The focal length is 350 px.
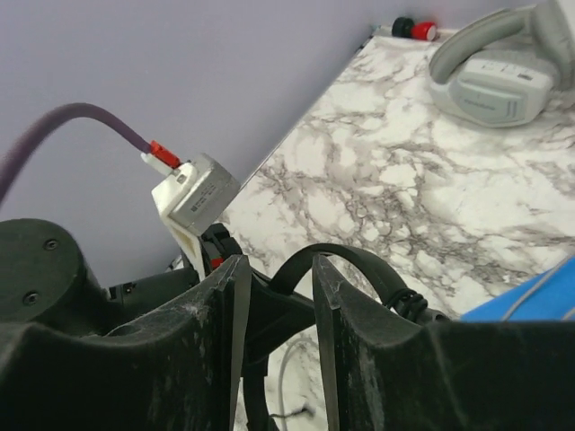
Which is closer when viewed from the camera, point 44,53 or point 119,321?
point 119,321

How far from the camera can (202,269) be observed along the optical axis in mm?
219

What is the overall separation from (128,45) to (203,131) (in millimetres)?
182

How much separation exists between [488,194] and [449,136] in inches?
4.43

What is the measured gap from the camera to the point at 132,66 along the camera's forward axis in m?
0.545

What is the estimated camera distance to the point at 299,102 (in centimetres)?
74.3

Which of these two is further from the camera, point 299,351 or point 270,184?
point 270,184

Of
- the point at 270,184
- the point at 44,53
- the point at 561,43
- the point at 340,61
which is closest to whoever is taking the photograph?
the point at 561,43

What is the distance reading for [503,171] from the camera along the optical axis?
0.434m

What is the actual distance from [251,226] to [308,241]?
0.132m

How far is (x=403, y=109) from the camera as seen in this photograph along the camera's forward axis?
572mm

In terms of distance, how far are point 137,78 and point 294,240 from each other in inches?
14.10

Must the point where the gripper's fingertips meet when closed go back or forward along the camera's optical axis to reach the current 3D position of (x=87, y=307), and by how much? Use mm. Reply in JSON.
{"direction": "forward", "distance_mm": 23}

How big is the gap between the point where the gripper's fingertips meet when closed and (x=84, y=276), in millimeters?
92

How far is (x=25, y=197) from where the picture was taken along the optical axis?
1.783 feet

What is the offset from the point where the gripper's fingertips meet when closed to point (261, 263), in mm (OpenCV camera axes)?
(-40, 54, 423)

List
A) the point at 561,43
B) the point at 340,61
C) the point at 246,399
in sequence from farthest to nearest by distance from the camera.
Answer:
the point at 340,61 > the point at 561,43 > the point at 246,399

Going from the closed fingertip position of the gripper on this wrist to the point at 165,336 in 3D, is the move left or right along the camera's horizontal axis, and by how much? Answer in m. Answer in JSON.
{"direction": "left", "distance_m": 0.018}

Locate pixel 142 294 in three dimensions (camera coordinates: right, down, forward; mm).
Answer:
(-96, 49, 228)

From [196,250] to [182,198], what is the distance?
3.4 cm

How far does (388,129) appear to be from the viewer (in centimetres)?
56.8

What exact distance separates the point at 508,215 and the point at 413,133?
0.193m

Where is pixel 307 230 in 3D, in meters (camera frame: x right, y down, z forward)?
(0.027, 0.019, 0.556)

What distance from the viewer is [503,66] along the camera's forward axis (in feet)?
1.306

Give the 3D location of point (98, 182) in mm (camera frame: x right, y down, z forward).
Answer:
(-326, -60, 594)

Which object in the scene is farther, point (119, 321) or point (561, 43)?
point (561, 43)

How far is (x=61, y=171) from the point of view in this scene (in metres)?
0.556
